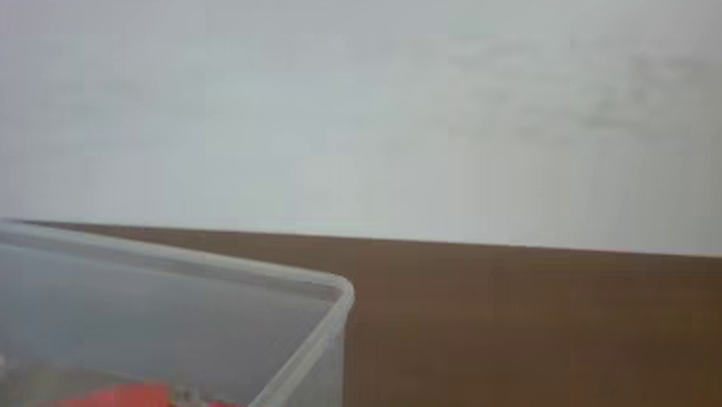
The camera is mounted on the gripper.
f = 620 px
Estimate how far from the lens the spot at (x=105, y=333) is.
Approx. 0.425 m
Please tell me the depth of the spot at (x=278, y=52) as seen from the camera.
Approx. 0.596 m
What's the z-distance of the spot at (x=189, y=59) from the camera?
Approx. 0.615 m
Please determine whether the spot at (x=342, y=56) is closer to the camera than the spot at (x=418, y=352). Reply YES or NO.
NO
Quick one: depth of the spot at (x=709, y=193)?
Approx. 0.559 m
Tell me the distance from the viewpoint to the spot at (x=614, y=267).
Approx. 0.570 m
